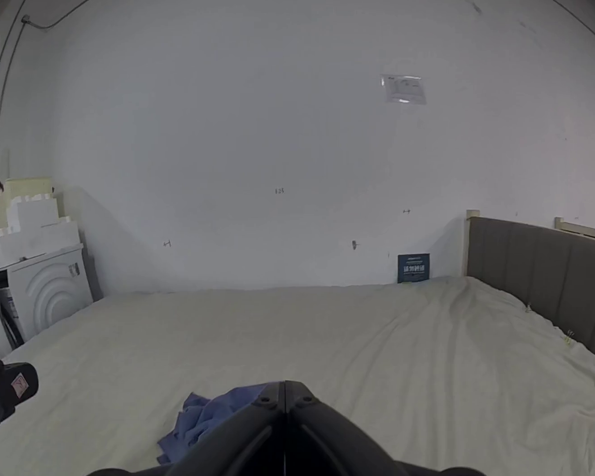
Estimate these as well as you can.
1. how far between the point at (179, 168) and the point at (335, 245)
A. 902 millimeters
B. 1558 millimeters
A.
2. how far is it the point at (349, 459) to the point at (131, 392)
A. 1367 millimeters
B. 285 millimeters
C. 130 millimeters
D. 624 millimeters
D.
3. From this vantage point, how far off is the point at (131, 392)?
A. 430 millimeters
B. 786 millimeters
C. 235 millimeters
A.
